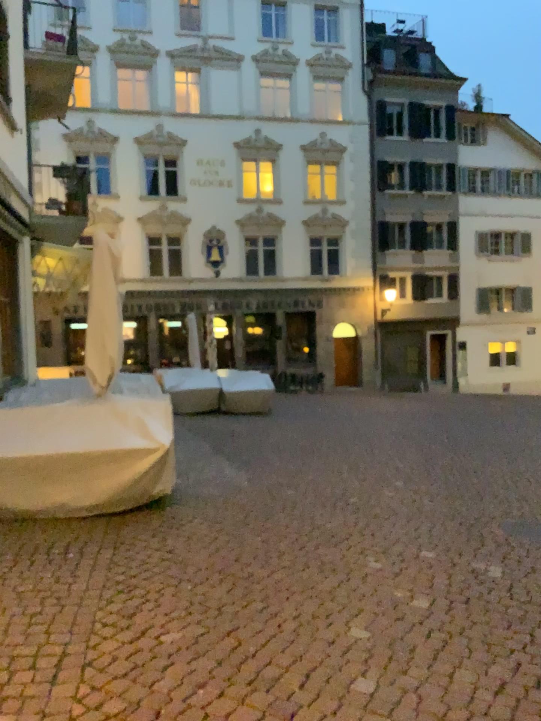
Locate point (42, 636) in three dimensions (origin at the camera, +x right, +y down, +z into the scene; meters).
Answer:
(-1.08, 1.35, 2.89)

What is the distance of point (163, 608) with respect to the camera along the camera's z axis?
10.5 ft

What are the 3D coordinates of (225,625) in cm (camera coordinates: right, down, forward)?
(-22, 136, 301)

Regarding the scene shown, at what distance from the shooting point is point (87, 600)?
130 inches

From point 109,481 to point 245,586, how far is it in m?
1.75

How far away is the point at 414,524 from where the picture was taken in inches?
193

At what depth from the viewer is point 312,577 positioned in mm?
3699

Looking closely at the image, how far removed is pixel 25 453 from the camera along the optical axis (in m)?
4.75

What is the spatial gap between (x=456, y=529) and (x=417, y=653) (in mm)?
2162

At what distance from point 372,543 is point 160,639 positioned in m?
1.99

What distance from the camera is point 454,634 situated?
9.83 feet

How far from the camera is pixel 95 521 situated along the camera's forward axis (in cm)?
472

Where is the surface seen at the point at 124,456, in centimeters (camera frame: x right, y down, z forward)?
(-119, 85, 496)

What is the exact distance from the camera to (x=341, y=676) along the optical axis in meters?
2.56

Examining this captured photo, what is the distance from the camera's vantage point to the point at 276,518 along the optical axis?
16.1 ft
